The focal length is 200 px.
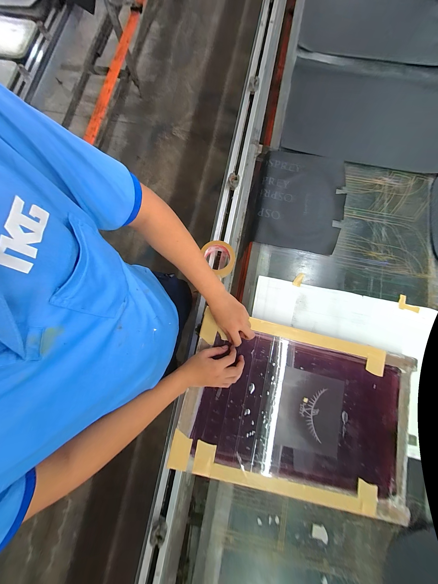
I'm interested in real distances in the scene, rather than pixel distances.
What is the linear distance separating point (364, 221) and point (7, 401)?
88.3 centimetres

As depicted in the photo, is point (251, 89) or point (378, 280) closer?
point (378, 280)

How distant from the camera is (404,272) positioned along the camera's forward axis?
624mm

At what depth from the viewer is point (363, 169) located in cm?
70.0

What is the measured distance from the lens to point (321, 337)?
0.542m

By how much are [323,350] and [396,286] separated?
33.2 centimetres

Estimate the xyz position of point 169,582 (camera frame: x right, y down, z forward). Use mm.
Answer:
(-127, 753, 517)

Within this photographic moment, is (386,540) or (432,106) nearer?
(386,540)

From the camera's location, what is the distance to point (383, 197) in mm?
672

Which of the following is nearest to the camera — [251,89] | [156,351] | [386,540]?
[156,351]

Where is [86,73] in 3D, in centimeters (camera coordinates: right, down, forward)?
(-105.6, -174.1, 158.9)

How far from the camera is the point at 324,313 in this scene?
0.611m

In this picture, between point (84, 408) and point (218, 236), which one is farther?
point (218, 236)

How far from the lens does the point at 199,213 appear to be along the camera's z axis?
1492 millimetres

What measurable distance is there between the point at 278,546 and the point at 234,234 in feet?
2.774

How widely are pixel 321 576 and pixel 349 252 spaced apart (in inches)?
33.67

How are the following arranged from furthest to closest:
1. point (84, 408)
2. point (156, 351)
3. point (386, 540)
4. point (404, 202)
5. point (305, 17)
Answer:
point (305, 17), point (404, 202), point (386, 540), point (156, 351), point (84, 408)

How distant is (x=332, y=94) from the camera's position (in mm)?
782

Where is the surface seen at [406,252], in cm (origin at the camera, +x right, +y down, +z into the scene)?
(59.8, -12.6, 63.5)

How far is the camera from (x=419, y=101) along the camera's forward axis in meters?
0.712

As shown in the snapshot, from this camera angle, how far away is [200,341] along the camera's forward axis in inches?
20.88

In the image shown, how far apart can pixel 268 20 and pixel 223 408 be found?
1492 millimetres

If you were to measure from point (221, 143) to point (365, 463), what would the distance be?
2.008 meters
